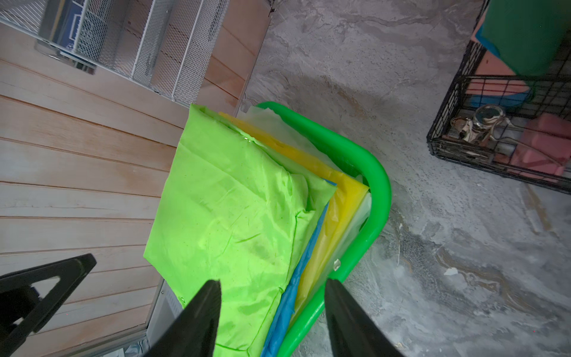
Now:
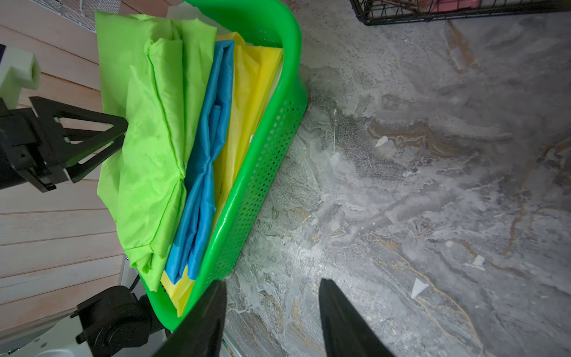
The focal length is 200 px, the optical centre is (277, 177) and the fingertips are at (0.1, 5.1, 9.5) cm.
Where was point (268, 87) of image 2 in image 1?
[353, 219]
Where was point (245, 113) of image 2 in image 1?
[330, 238]
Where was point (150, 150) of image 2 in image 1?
[256, 268]
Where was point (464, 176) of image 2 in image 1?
[541, 337]
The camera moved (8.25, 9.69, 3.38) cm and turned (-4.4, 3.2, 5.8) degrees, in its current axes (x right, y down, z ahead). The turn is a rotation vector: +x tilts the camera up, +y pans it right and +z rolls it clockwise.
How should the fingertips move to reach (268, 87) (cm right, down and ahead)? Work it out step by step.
In image 1: (353, 219)
Lens distortion: small, but non-square pixels can throw off triangulation
Depth ≈ 19.1 cm
Right of the camera ≈ -0.8 cm
Down from the camera ≈ -7.9 cm
Offset = (right, down, depth) - fingertips = (-0.8, -7.9, 19.1) - (0.1, 5.1, 9.5) = (-0.9, -13.0, 9.6) cm
If I closed now, would that point be between the fingertips? no
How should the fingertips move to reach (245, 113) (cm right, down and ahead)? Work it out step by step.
In image 1: (330, 238)
Lens distortion: small, but non-square pixels can throw off triangulation
Depth ≈ 19.5 cm
Right of the camera ≈ -3.1 cm
Down from the camera ≈ -5.8 cm
Offset = (right, down, depth) - fingertips = (-3.1, -5.8, 19.5) - (0.1, 5.1, 9.5) = (-3.2, -10.9, 10.0) cm
If I closed now, would that point be between the fingertips? no
